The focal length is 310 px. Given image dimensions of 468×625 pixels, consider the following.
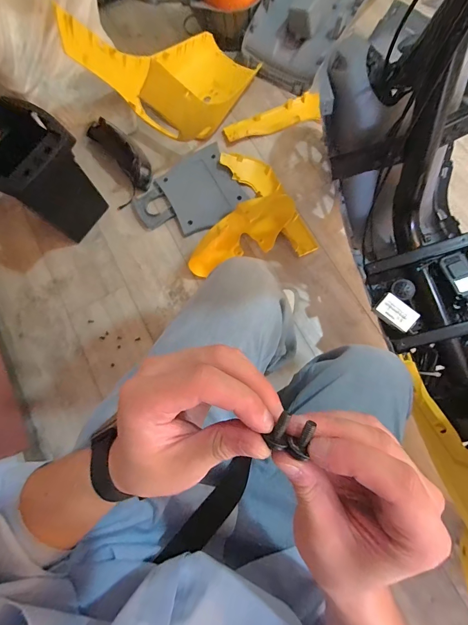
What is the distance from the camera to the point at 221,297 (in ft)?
1.28

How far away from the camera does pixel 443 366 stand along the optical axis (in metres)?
0.70

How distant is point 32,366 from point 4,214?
512 millimetres

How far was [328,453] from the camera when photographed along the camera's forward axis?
0.15 meters

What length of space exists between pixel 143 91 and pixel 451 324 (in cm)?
87.4

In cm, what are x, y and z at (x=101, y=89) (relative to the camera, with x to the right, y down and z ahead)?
(-47.0, -79.3, 111.6)

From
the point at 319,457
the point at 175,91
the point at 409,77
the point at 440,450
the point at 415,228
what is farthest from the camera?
the point at 175,91

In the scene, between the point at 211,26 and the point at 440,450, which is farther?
the point at 211,26

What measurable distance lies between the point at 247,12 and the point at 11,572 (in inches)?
57.96

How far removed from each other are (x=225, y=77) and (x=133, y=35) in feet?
1.34

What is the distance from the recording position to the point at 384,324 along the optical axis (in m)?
0.73

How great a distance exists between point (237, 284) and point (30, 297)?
858 mm

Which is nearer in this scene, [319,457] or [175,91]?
[319,457]

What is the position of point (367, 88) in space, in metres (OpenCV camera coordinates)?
(0.224, -0.375, 0.526)

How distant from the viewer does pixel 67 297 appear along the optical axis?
0.97 m

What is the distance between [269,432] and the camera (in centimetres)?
16.1

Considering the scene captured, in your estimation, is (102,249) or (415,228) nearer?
(415,228)

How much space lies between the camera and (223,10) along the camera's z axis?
1074 mm

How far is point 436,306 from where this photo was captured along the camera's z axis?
0.70 m

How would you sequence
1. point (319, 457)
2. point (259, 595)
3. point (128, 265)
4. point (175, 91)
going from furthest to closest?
point (128, 265)
point (175, 91)
point (259, 595)
point (319, 457)

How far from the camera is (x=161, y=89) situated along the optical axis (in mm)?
754

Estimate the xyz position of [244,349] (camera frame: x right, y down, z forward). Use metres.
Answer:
(0.013, 0.046, 0.390)

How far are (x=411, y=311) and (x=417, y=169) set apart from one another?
11.46 inches
